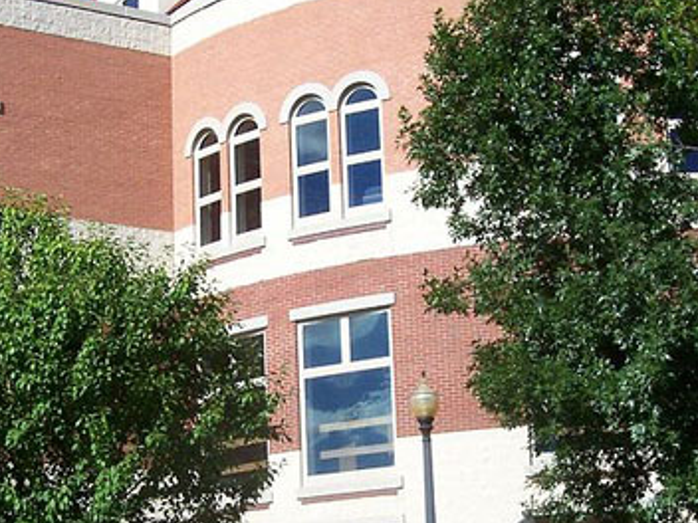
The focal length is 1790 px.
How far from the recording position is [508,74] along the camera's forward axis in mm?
19476

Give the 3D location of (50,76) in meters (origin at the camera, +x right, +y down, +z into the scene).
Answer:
(-5.05, -3.14, 30.37)

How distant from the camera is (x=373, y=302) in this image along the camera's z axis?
27892mm

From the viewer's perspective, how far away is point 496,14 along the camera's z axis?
19744 millimetres

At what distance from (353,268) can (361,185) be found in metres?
1.46

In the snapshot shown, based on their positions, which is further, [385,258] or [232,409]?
[385,258]

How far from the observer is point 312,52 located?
96.3ft

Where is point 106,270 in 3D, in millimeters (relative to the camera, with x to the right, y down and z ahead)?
(-2394, 88, 17669)

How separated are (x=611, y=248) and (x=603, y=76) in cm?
204

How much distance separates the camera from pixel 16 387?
54.7 feet

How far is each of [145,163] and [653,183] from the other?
46.2ft

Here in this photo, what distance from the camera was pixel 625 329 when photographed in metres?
17.8

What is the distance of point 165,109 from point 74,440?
49.9ft

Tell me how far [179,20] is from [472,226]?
13090mm

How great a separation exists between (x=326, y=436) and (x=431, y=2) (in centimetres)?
707

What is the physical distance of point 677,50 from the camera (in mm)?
11765

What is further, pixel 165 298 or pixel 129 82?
pixel 129 82

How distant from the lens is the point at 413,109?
91.8ft

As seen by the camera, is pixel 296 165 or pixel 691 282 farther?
pixel 296 165

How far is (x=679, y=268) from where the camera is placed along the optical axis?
17713 millimetres

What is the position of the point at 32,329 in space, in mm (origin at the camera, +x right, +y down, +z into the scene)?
(-2977, 644, 16865)
